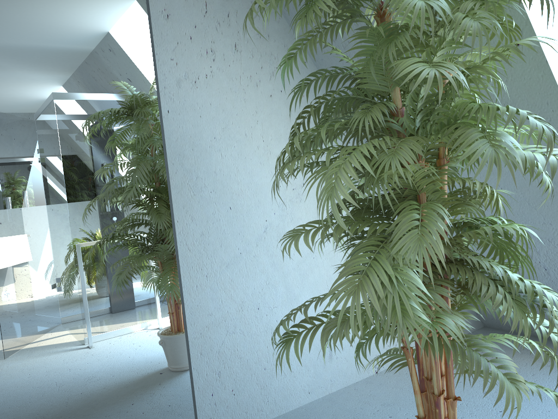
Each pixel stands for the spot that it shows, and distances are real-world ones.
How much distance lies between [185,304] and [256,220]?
1.74 ft

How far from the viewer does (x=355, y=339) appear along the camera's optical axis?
2.76 m

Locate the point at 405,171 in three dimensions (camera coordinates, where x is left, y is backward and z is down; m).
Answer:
(-0.31, -1.18, -0.09)

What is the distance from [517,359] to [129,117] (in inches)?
99.4

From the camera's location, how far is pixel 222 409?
7.47 ft

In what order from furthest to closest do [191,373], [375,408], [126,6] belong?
[375,408], [191,373], [126,6]

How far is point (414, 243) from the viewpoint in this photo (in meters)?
1.20

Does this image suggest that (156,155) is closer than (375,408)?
Yes

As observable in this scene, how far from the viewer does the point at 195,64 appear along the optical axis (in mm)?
2229

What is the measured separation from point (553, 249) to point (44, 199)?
7.99 feet

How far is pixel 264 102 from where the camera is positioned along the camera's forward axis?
2440 mm

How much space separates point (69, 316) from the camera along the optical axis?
6.30 feet

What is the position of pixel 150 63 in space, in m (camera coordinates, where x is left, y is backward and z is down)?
(0.56, -2.13, -0.64)

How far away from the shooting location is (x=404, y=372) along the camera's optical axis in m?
2.83

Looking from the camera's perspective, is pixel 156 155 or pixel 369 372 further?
pixel 369 372

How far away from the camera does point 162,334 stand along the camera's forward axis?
214 cm

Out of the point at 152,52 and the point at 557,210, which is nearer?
the point at 152,52

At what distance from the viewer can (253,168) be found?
2396 millimetres

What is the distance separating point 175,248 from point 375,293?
4.07 feet

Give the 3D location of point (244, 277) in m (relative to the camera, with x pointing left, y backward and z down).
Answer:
(0.17, -2.36, 0.33)

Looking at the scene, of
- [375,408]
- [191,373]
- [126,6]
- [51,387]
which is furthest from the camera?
[375,408]

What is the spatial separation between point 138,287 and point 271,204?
769mm

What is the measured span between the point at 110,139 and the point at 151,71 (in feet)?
1.19
